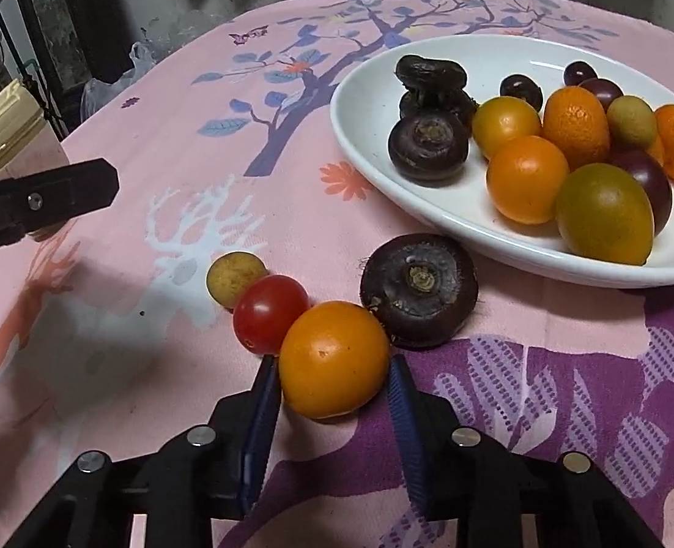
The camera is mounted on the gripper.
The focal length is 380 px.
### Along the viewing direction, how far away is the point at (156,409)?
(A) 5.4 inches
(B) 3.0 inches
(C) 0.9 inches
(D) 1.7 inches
A

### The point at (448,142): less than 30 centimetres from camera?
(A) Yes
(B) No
A

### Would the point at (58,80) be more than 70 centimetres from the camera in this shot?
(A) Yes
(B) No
A

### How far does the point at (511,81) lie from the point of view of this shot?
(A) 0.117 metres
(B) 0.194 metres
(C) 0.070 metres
B

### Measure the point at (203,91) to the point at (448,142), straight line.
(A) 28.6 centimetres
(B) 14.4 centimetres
A

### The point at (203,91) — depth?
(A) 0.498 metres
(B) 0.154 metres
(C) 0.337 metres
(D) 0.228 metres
C

